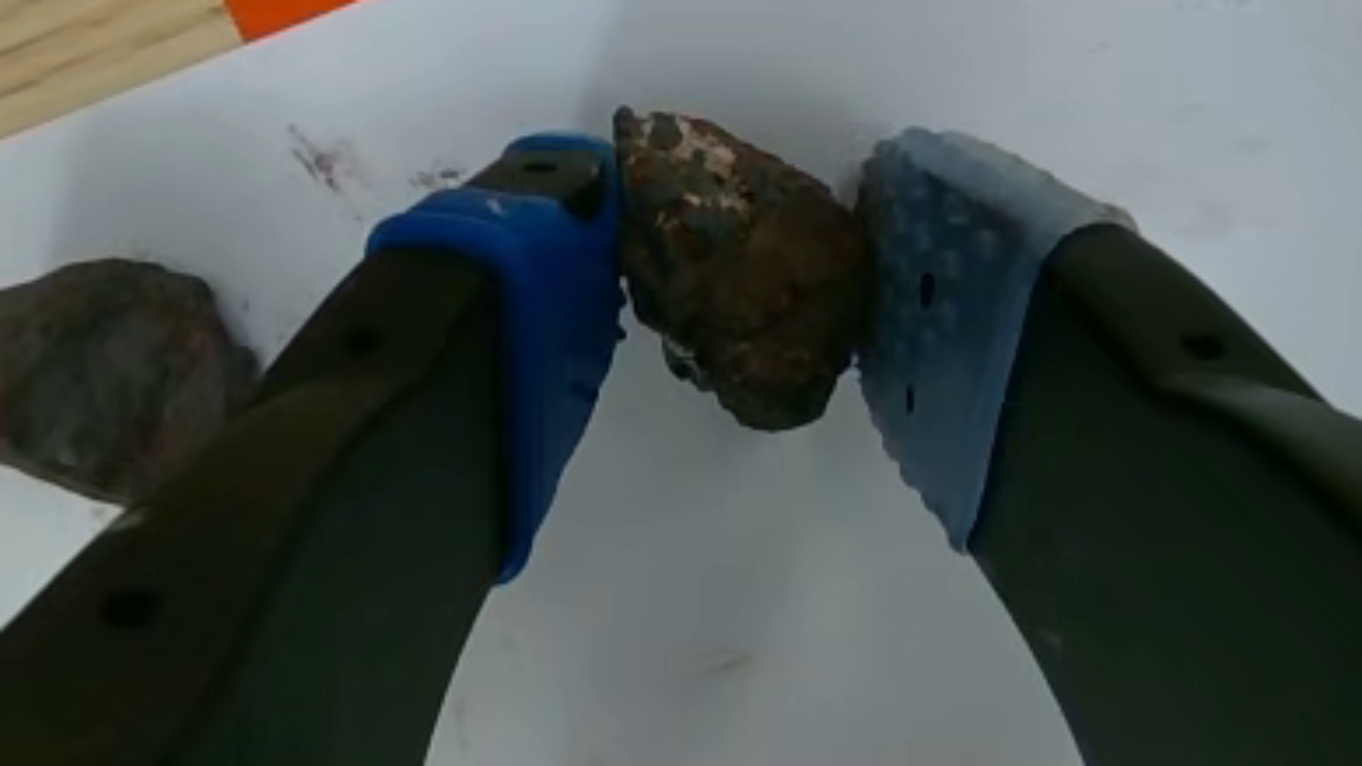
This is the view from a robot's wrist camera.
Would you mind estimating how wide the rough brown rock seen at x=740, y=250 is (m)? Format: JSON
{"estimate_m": 0.022}
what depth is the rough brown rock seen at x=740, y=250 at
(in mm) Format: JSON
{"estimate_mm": 123}
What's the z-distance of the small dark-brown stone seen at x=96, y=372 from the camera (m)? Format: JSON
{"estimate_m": 0.111}
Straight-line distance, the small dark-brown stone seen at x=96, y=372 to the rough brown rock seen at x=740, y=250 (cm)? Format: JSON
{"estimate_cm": 5.5}
